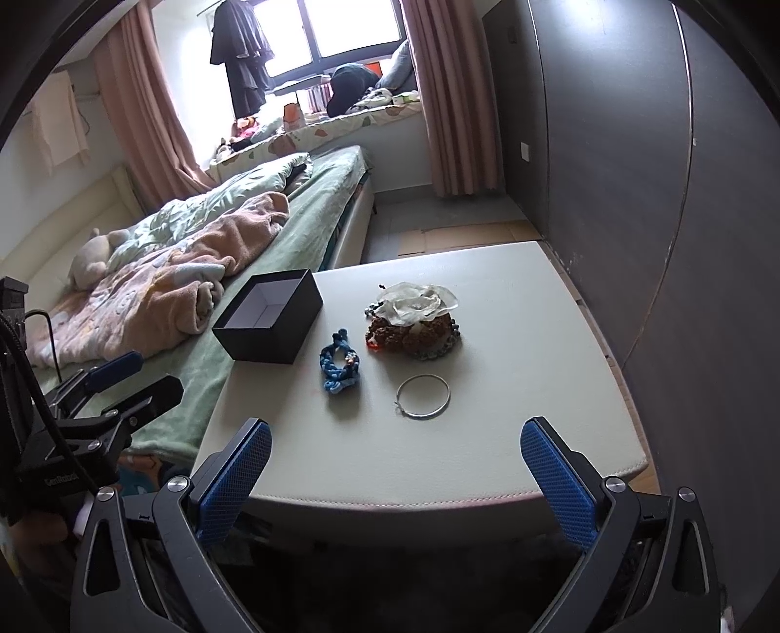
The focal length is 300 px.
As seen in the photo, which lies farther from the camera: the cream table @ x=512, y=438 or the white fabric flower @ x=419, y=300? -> white fabric flower
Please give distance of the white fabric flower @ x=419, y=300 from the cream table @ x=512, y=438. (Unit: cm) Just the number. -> 17.5
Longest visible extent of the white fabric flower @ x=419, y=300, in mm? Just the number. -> 93
